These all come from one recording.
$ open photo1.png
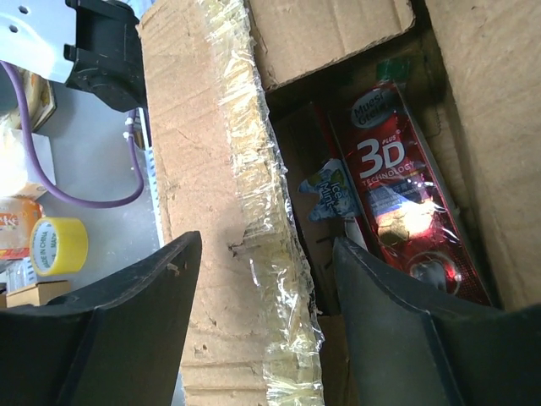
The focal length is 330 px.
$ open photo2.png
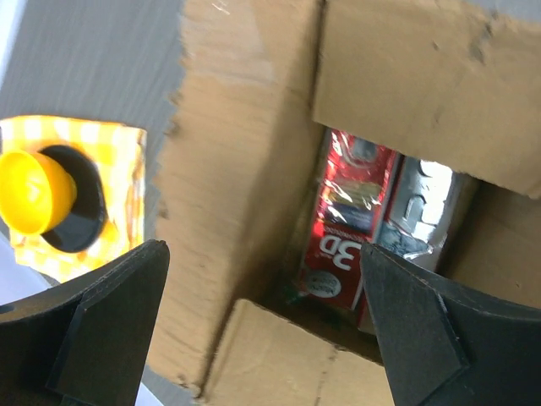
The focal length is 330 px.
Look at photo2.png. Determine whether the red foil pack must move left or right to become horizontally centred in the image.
left
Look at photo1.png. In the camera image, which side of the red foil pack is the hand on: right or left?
left
